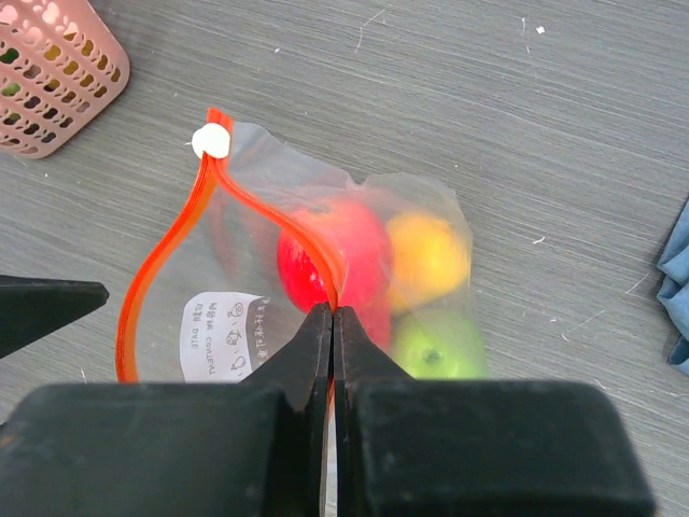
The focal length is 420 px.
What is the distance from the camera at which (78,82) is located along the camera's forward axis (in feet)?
1.226

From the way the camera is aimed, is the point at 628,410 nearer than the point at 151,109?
Yes

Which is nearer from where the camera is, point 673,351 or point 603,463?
point 603,463

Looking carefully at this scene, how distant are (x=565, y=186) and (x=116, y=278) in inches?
17.10

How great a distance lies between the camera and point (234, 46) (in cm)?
43.2

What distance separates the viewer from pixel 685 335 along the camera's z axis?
1.139ft

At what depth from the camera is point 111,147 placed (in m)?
0.426

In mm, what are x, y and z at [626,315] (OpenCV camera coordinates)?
(254, 46, 371)

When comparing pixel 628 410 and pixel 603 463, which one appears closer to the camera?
pixel 603 463

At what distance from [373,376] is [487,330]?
0.321m

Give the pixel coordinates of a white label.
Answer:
(227, 335)

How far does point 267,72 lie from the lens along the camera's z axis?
16.75 inches

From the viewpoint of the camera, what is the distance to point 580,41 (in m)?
0.407

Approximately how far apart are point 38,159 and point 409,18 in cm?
40.6

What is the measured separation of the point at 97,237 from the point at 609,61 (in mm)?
527

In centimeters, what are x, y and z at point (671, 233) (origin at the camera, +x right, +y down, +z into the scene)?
(30.0, -2.7, 37.7)

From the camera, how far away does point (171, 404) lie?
0.111 ft

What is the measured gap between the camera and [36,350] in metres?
0.402
